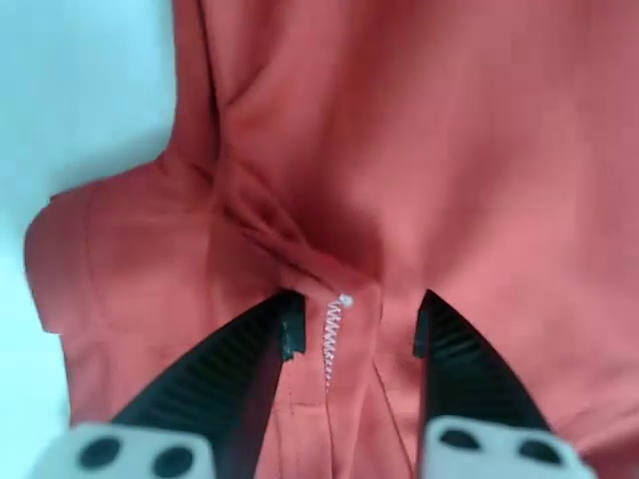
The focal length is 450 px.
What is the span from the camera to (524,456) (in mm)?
72

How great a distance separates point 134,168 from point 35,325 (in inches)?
2.50

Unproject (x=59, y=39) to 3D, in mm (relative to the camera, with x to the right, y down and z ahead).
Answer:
(-63, -47, 105)

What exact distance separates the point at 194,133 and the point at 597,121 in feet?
0.337

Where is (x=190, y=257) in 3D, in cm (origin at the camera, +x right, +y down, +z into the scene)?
(-3.9, 0.5, 12.5)

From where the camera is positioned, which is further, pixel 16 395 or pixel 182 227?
pixel 16 395

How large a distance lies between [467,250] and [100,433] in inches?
3.80

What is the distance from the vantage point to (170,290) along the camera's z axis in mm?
127

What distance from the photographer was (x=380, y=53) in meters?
0.109

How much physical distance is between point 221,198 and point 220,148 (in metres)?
0.013

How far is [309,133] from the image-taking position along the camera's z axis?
0.115 metres

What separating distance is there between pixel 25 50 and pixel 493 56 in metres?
0.112

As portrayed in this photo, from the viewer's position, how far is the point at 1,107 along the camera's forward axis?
111 millimetres

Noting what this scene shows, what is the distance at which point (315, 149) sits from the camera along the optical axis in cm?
11.6

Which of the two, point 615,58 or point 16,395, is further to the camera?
point 16,395

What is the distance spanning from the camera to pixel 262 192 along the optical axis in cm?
11.9

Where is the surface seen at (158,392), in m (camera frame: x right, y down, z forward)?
(-0.034, 0.030, 0.089)

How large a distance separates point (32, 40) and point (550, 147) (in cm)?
13.0

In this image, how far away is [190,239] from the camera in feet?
0.403

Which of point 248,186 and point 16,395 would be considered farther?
point 16,395

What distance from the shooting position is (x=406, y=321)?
0.441 feet
